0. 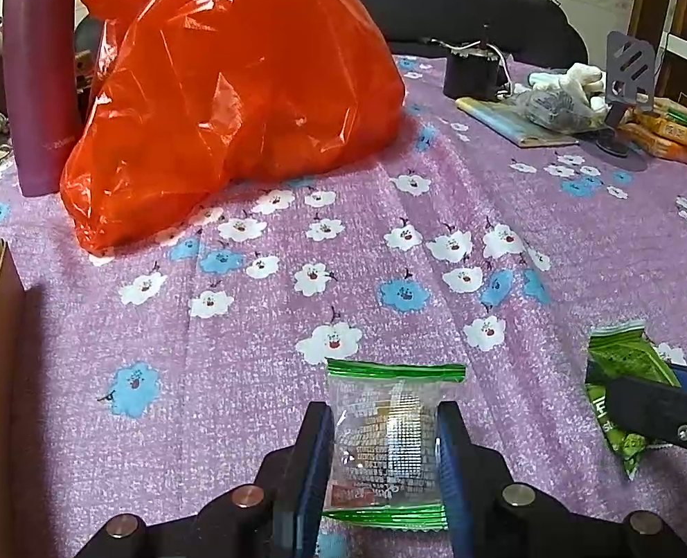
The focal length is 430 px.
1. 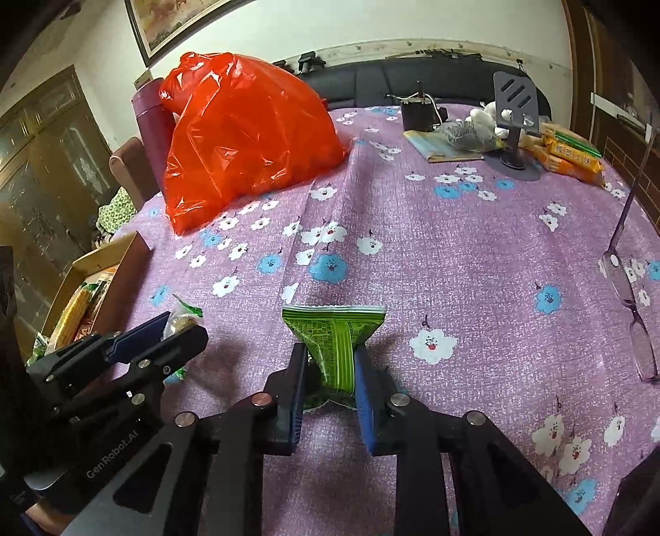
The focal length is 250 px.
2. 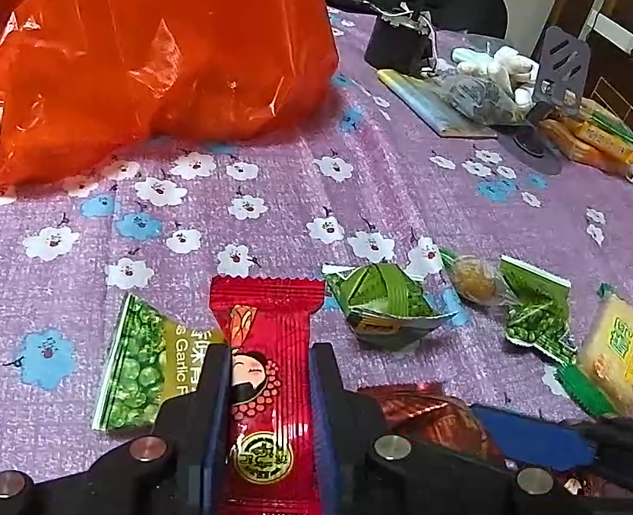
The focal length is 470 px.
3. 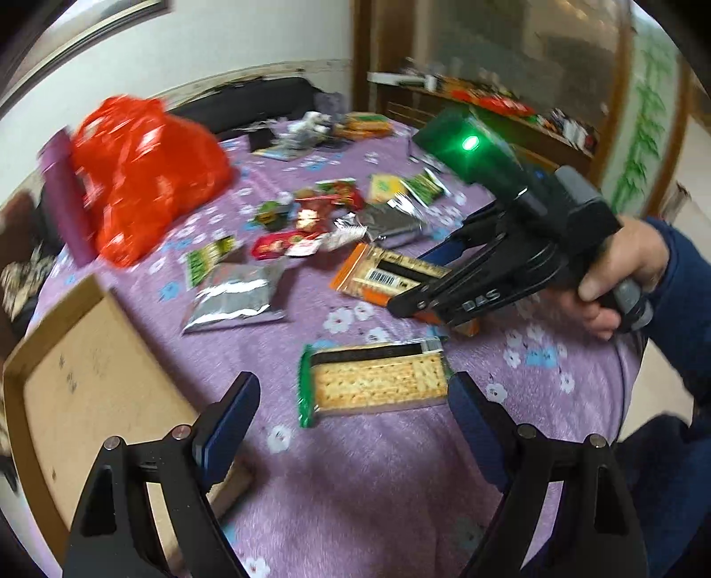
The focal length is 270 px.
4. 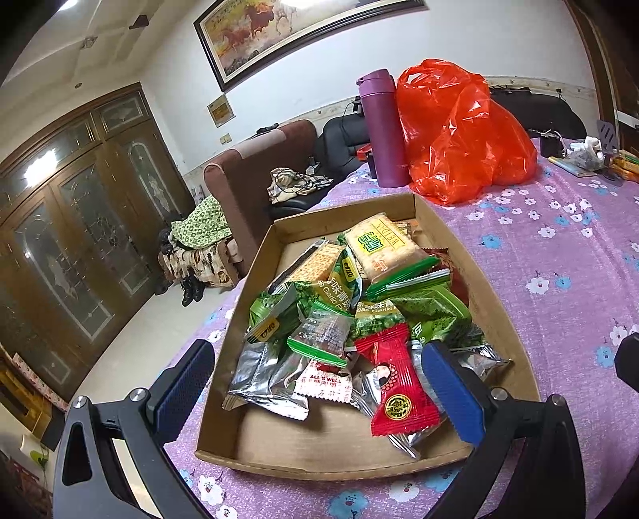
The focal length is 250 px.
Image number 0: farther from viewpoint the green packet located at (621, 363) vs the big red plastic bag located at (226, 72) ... the big red plastic bag
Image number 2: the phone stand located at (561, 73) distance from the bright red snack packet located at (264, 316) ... 40.6cm
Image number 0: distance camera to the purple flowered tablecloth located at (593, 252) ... 22.9cm
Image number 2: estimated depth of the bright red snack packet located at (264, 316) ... 12.5cm
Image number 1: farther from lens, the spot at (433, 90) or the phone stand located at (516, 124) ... the spot at (433, 90)
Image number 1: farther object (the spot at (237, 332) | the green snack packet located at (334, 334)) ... the spot at (237, 332)
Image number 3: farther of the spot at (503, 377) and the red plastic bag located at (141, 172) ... the red plastic bag located at (141, 172)
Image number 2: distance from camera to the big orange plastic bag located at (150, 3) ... 19.8cm
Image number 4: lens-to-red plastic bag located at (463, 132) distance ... 26.8cm
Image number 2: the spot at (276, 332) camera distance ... 12.2cm
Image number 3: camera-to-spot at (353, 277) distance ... 23.0cm
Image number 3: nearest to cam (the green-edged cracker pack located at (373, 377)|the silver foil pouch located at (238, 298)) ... the green-edged cracker pack
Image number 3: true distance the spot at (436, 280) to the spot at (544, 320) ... 14.8cm
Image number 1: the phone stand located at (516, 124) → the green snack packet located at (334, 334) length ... 31.7cm
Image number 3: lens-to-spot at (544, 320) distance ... 22.1cm
